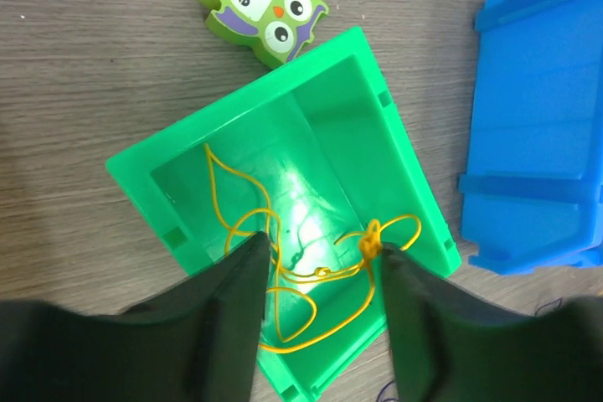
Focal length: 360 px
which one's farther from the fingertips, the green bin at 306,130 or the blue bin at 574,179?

The blue bin

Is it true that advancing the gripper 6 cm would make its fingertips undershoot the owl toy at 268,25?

Yes

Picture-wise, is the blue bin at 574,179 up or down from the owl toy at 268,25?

Down

